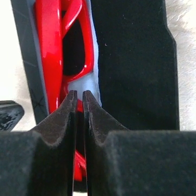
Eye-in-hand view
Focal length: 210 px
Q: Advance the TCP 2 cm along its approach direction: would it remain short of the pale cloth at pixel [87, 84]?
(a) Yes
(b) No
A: b
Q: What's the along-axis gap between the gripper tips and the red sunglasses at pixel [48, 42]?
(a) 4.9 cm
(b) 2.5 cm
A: b
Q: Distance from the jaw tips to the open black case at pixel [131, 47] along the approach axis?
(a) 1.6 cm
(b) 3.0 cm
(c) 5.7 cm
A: a
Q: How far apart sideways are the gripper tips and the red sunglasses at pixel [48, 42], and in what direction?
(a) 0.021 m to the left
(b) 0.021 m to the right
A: a
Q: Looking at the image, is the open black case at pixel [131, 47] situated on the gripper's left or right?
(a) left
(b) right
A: b
